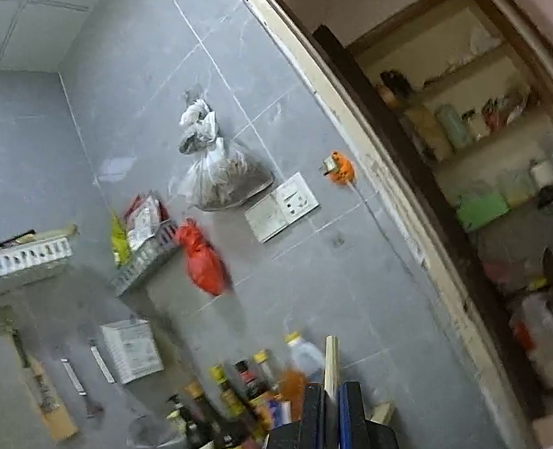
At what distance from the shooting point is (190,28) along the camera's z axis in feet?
3.041

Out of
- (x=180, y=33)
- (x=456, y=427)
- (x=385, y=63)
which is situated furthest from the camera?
(x=385, y=63)

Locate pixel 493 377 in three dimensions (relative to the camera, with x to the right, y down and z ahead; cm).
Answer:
(45.2, 30.8, 64.4)

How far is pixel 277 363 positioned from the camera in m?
0.892

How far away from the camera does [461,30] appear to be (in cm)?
173.3

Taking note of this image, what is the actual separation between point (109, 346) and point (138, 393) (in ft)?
0.477

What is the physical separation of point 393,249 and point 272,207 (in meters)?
0.281

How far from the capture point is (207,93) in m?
0.910

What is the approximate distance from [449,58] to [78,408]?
2224 millimetres

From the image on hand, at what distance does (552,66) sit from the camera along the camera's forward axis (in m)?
1.351

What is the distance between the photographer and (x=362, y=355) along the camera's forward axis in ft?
2.556

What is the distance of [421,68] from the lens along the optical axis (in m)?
1.876

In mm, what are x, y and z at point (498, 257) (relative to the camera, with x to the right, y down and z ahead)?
(1128, 129, 1684)

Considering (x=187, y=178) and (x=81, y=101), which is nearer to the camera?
(x=187, y=178)

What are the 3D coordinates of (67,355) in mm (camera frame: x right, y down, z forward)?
(-539, 296, 803)

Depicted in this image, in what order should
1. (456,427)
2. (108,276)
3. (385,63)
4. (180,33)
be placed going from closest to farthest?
(456,427) → (180,33) → (108,276) → (385,63)

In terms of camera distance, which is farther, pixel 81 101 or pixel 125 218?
pixel 81 101

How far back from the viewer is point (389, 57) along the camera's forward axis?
1955 millimetres

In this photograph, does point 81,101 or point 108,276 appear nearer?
point 108,276

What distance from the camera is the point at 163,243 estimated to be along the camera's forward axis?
92.5 centimetres

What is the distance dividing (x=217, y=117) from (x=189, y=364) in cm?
70.1

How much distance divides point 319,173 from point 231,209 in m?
0.241

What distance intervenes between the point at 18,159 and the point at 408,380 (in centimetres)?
127.6
